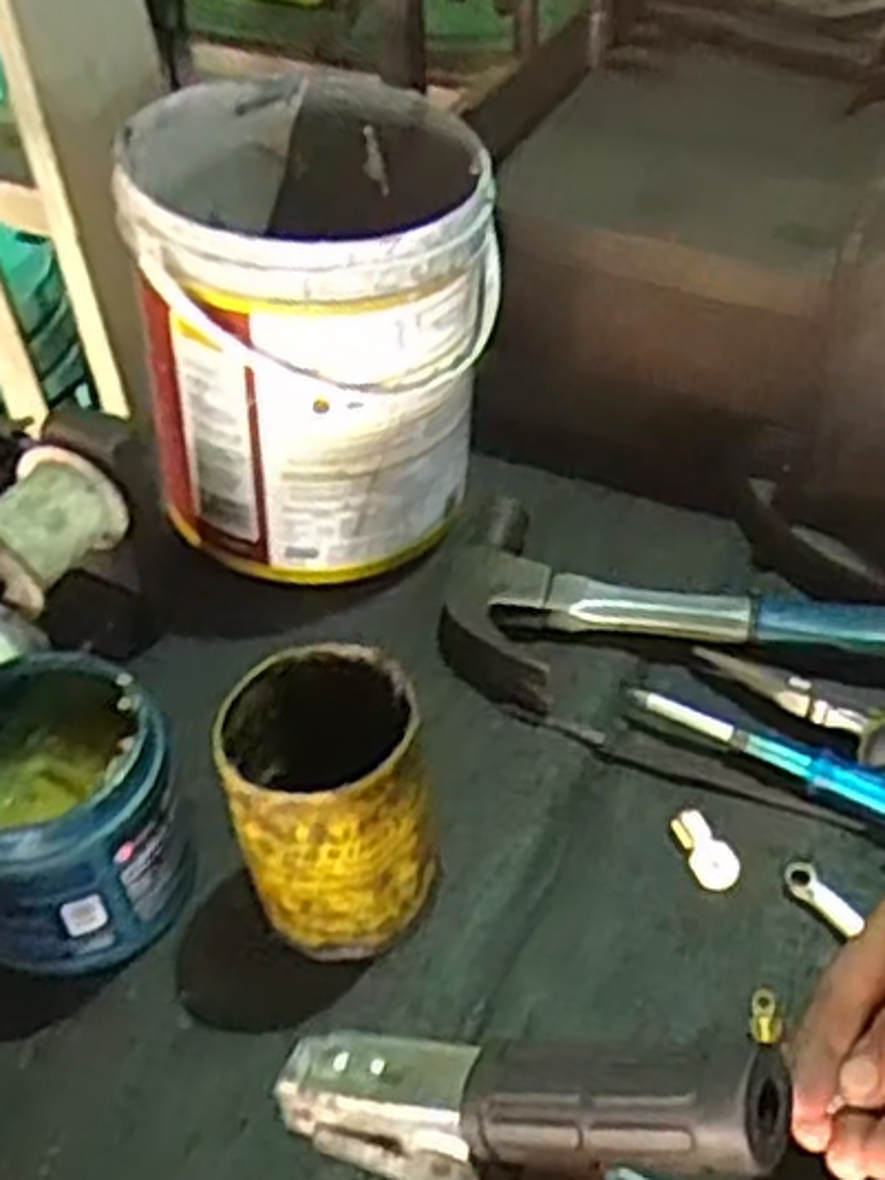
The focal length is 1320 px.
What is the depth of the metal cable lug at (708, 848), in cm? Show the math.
Opposite edges: (682, 810), (729, 890)
True size: about 4.2 cm
Apparent size = sqrt((729 - 682)^2 + (890 - 810)^2) = 93 px
Depth = focal length * true size / apparent size = 1320 * 4.2 / 93 = 59.6 cm
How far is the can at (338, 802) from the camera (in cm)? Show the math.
Opposite edges: (304, 645), (346, 961)
True size: about 12.8 cm
Apparent size = sqrt((346 - 304)^2 + (961 - 645)^2) = 319 px
Depth = focal length * true size / apparent size = 1320 * 12.8 / 319 = 53.0 cm
